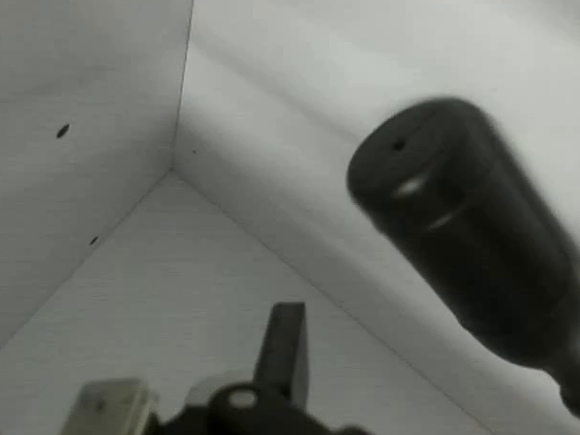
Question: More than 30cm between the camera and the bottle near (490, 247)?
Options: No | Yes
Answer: No

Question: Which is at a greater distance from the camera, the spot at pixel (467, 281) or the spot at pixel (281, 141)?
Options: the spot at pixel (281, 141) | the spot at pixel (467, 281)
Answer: the spot at pixel (281, 141)

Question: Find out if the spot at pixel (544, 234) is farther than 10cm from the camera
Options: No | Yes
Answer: Yes

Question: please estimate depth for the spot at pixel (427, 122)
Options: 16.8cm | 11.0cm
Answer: 16.8cm

